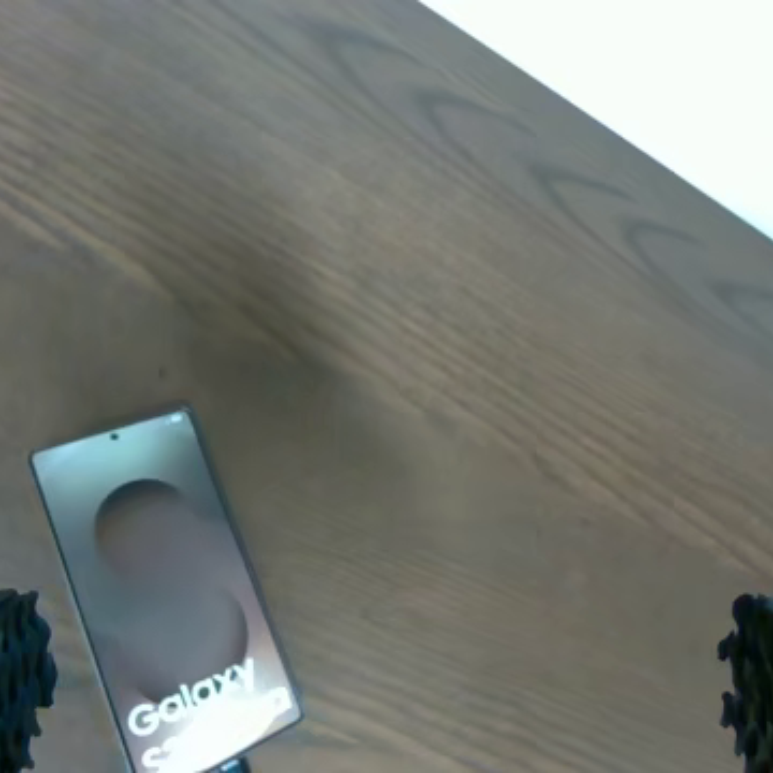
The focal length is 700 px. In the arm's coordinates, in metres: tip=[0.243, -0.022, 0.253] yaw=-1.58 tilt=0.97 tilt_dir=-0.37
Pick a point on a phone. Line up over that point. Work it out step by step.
Phone: at (196, 679)
Spot straight below the gripper: (133, 676)
Gap right in the image ≈ 0.027 m
Gap up in the image ≈ -0.001 m
Image right, in the arm's axes = (cos(yaw), sin(yaw)) = (cos(-1.58), sin(-1.58)) = (-0.009, -1.000)
Image up, in the arm's axes = (-sin(yaw), cos(yaw)) = (1.000, -0.009)
Move = gap right × image right + gap up × image up = 0.027 × (-0.009, -1.000) + (-0.001) × (1.000, -0.009) = (-0.001, -0.027) m
Target = tip + move = (0.243, -0.022) + (-0.001, -0.027) = (0.242, -0.049) m
Distance to move = √((-0.001)² + (-0.027)²) = 0.027 m
Lined up already (within 0.02 m)? 0.027 ≥ 0.02, so no
